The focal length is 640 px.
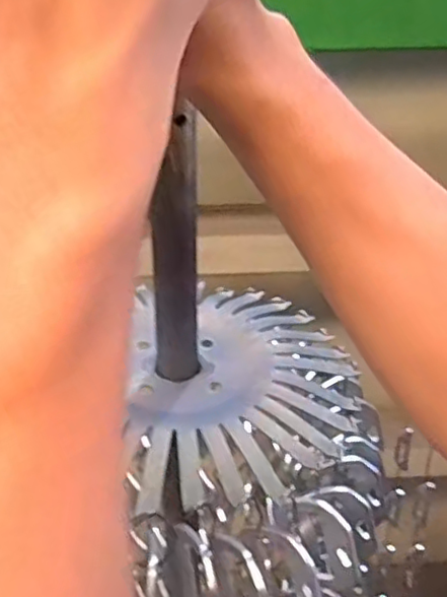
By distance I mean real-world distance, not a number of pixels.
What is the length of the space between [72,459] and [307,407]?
0.217 meters

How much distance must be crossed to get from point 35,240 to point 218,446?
20.5 cm

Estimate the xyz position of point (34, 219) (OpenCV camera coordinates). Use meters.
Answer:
(-0.044, -0.018, 0.149)

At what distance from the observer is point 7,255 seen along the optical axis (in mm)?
150

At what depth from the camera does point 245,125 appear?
0.780 feet

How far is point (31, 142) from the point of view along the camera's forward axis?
5.92 inches

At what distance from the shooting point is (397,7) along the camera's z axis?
20.34 inches

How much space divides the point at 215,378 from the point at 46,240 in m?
0.242

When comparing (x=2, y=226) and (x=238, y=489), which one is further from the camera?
(x=238, y=489)

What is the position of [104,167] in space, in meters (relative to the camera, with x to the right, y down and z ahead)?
(-0.028, -0.031, 0.151)

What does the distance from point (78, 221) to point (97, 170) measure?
0.043 feet

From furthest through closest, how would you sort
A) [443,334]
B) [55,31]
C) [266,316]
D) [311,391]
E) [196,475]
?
[266,316] → [311,391] → [196,475] → [443,334] → [55,31]

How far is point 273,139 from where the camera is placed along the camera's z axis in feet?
0.773

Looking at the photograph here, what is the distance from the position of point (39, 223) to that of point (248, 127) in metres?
0.113

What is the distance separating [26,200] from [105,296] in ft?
0.100

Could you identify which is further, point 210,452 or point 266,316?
point 266,316

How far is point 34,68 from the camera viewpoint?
148 millimetres

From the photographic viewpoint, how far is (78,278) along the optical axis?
0.495 feet

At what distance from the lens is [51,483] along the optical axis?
16.0cm

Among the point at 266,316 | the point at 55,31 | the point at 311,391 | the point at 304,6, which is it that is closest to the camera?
the point at 55,31

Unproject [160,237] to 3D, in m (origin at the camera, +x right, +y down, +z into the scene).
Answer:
(-0.033, -0.032, 0.335)

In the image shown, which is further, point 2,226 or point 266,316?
point 266,316

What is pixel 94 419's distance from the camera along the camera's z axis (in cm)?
17.1
